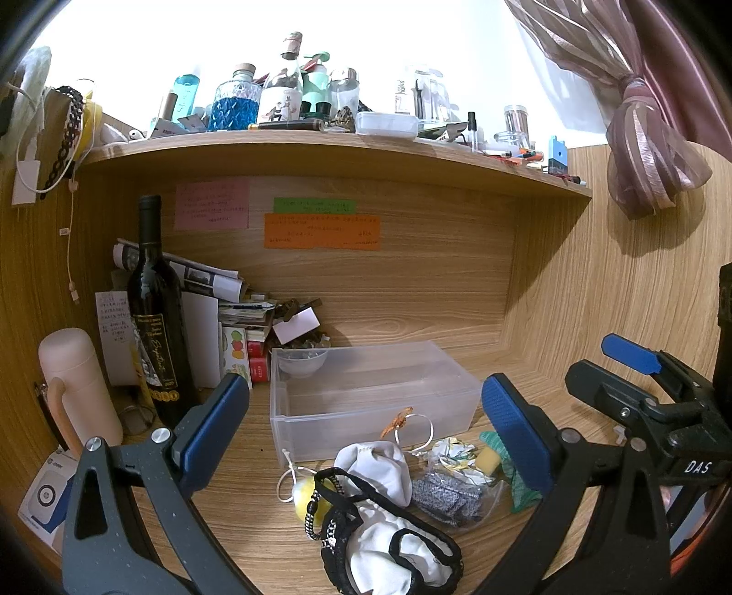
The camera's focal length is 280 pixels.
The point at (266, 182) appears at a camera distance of 0.439 m.
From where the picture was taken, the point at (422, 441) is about 0.320 m away.
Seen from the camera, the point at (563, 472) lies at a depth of 0.049 m.
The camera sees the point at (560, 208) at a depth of 0.422 m.
